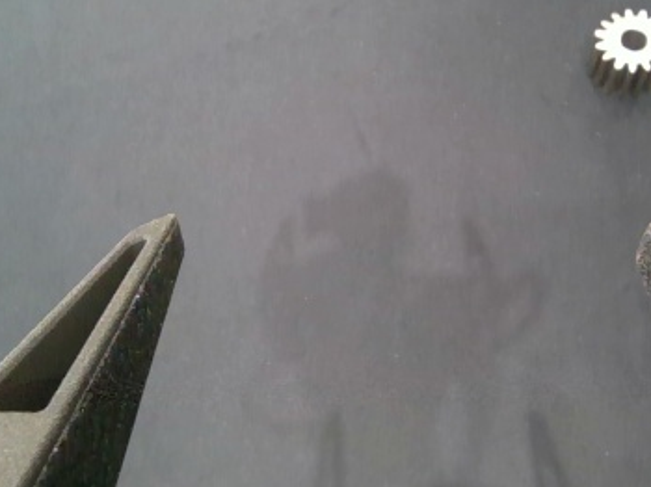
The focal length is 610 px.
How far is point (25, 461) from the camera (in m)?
0.07
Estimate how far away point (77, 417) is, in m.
0.08
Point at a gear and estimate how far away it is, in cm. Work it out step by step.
Location: (635, 39)
Edge pixels: (629, 90), (636, 14)
Apparent size = √((636 − 629)² + (90 − 14)²) = 76 px
Real size ≈ 4.3 cm
Depth = focal length × real size / apparent size = 610 × 4.3 / 76 = 34.5 cm
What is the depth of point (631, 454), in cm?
29.7
